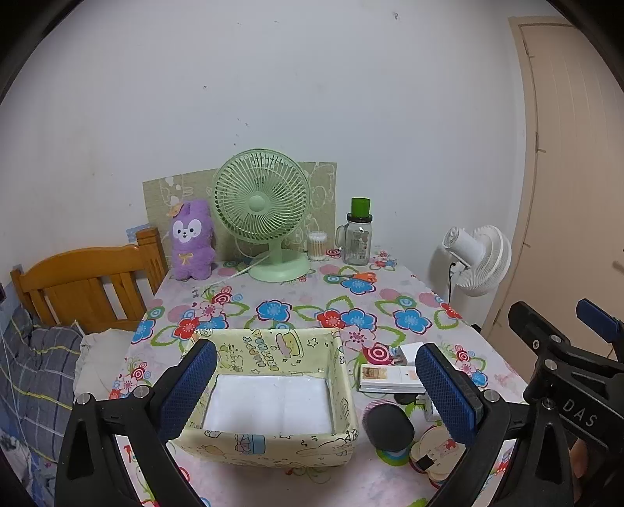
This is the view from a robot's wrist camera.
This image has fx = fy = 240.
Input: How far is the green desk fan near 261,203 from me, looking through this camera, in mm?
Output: That's 463mm.
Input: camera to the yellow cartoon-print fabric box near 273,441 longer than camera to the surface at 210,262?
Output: No.
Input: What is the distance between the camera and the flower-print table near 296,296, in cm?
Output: Depth: 54.2cm.
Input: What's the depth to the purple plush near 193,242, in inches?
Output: Somewhere near 22.6in.
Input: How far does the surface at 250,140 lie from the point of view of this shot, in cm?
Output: About 58.2cm from the camera.
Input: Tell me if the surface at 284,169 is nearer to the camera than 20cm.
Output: No.
